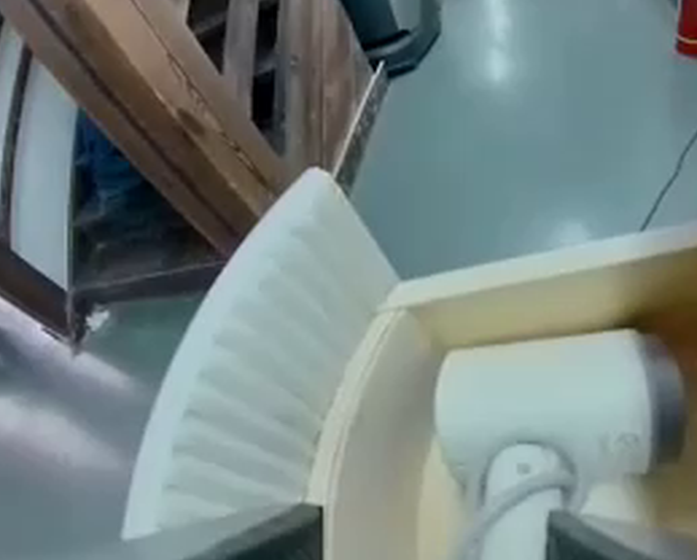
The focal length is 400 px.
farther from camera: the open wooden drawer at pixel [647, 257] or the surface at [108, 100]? The surface at [108, 100]
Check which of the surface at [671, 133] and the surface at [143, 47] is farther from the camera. The surface at [671, 133]
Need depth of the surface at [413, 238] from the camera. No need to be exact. 1189 millimetres
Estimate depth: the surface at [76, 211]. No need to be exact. 1726 millimetres
